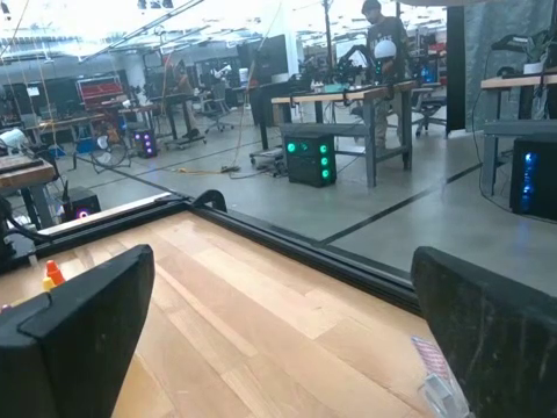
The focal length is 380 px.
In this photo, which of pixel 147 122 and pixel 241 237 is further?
pixel 147 122

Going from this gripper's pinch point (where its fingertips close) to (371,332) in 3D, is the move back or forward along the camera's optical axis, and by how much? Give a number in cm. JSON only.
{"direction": "forward", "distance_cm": 25.5}

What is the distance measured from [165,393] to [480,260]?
78.84 inches

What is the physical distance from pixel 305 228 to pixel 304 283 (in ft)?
7.052

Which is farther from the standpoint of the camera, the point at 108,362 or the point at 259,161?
the point at 259,161

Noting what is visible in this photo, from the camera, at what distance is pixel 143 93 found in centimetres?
457.7

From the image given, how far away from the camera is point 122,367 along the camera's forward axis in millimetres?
85

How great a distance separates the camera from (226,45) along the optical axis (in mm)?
4732

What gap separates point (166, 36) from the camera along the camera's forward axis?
454.3cm

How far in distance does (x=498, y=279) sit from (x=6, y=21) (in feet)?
15.838

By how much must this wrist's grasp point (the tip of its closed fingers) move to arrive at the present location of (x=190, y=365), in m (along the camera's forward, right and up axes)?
(0.237, -0.083, -0.128)

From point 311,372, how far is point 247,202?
296.4 cm

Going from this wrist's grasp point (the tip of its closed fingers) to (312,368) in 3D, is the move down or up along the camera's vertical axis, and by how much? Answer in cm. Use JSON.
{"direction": "down", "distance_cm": 11.9}

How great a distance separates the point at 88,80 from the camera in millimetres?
4241

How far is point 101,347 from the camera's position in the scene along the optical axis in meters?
0.076

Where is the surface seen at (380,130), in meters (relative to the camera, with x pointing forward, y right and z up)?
(3.568, 0.925, 0.721)

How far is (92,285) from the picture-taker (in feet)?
0.249

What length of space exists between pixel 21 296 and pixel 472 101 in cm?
443.5

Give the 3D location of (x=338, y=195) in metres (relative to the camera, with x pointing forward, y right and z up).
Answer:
(3.162, 0.483, 0.109)

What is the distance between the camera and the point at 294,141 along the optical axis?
3441mm

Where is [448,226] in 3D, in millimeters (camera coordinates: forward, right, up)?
(2374, 1022, -110)

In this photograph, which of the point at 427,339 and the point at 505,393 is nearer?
the point at 505,393

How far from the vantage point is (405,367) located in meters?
0.319

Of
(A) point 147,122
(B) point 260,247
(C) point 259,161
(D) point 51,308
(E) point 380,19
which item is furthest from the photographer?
(A) point 147,122

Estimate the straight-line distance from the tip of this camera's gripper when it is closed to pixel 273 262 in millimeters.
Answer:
421

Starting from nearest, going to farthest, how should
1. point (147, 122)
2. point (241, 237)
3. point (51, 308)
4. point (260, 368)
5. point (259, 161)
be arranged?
point (51, 308)
point (260, 368)
point (241, 237)
point (259, 161)
point (147, 122)

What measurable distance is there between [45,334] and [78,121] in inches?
192.68
